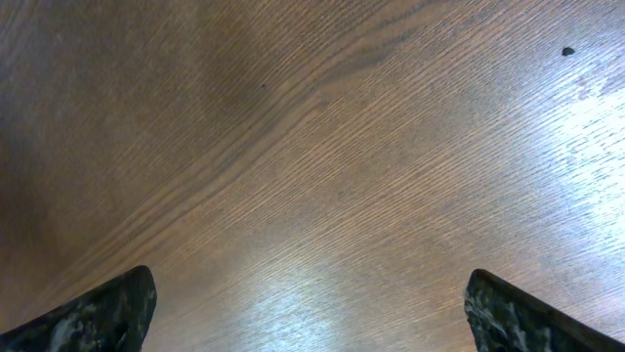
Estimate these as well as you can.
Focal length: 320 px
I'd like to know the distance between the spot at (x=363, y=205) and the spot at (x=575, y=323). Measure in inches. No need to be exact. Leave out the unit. 6
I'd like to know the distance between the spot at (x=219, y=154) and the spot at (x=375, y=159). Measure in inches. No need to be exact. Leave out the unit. 4
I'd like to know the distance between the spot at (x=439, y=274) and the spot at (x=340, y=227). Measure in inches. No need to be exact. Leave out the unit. 3
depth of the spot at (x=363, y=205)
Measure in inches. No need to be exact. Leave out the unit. 9
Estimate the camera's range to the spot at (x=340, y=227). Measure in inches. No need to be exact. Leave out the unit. 9
